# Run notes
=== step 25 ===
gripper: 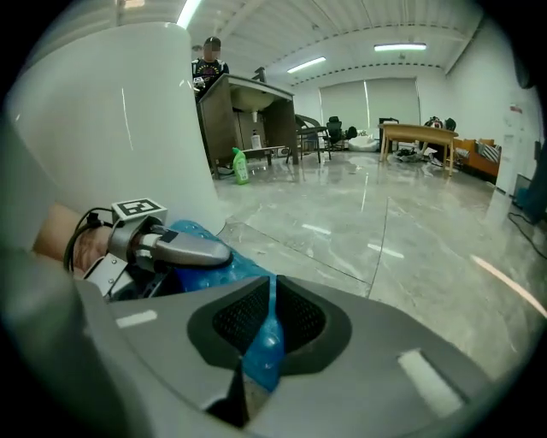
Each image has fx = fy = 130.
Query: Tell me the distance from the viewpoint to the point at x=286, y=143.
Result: About 1311 millimetres.
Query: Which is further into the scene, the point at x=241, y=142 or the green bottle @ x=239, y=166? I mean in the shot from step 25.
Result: The point at x=241, y=142.
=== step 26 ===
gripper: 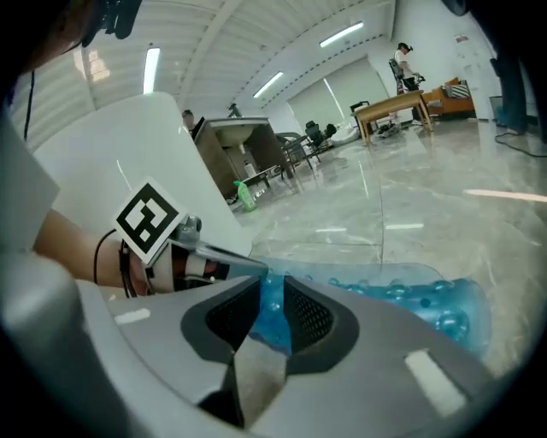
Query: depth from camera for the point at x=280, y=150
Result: About 1380 millimetres.
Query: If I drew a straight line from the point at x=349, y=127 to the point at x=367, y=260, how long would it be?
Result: About 5114 millimetres.
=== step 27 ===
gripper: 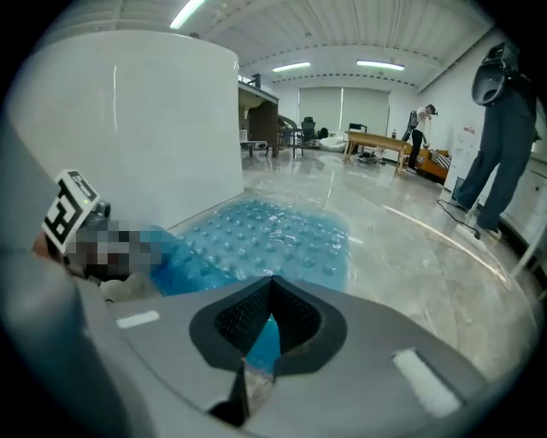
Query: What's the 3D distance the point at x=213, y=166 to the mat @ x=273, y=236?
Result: About 309 millimetres.
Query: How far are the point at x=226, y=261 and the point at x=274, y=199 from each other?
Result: About 317 millimetres.
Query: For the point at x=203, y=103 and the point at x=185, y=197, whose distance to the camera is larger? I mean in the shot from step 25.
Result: The point at x=203, y=103.
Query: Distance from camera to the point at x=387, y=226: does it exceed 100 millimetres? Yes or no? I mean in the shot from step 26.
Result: Yes.
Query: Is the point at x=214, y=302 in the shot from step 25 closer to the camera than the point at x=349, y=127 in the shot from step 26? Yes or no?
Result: Yes.
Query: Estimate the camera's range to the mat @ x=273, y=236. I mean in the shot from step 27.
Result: About 314 millimetres.
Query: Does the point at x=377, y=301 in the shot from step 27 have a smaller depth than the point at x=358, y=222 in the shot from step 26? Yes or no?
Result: Yes.
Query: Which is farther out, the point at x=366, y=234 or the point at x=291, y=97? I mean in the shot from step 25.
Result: The point at x=291, y=97.
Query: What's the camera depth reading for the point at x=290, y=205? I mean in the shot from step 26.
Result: About 634 millimetres.
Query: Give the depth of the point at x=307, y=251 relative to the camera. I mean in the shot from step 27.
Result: About 269 millimetres.
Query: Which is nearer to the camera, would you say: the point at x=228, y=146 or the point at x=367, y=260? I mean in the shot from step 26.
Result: The point at x=367, y=260.
